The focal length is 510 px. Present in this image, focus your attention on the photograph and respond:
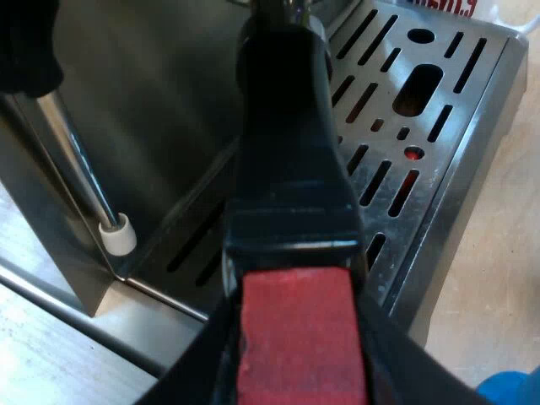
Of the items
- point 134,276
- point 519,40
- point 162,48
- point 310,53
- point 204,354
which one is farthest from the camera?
point 519,40

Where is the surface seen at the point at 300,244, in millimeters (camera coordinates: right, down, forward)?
(4, 5, 89)

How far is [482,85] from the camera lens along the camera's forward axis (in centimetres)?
31.6

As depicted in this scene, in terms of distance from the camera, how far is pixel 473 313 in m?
0.281

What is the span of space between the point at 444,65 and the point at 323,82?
23.7 centimetres

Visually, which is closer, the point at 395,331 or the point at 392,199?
the point at 395,331

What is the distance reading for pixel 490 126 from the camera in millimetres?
298

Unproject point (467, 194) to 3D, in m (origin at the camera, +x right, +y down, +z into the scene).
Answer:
(0.099, -0.011, 0.268)

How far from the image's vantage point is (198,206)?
0.845ft

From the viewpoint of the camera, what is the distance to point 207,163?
0.267m

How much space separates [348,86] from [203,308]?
0.582ft

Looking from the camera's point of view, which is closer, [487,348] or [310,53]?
[310,53]

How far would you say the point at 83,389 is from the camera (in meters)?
0.205

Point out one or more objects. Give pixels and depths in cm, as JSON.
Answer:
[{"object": "slotted drip tray", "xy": [460, 160], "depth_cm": 27.8}]

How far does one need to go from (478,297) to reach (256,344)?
23.8cm

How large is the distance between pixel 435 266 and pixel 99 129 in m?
0.159

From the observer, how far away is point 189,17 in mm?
216

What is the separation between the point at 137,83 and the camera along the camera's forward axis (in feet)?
0.656
